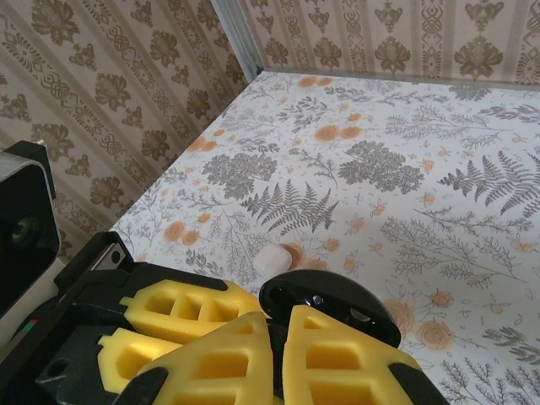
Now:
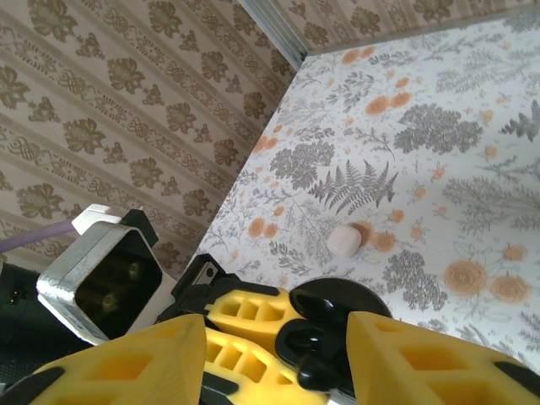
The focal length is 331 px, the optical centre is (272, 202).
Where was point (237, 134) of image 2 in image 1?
[173, 128]
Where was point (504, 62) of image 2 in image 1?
[447, 122]
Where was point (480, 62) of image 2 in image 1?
[427, 116]
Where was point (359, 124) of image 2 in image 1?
[306, 146]
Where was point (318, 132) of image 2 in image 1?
[262, 145]
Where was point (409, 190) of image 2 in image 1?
[348, 220]
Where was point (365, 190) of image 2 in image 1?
[303, 212]
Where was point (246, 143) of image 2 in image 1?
[181, 140]
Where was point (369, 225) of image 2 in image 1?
[302, 249]
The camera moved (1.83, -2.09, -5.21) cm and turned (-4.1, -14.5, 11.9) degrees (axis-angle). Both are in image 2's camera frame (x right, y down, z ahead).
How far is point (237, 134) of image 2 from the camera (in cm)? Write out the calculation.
In image 1: (173, 128)
Lens distortion: small
Corrected for the turn = (173, 128) rotated by (4.1, 14.5, -11.9) degrees = (243, 120)
Parallax in y = 120 - 134 = -14 px
Pixels from centre = 120 - 202 = -82 px
Depth = (focal length * move down - pixels from centre * move ahead) / parallax = (331 * (-2.09) - (-82) * (-5.21)) / (-14) = (-691.79 - 427.22) / (-14) = -1119.01 / (-14) = 79.9 cm
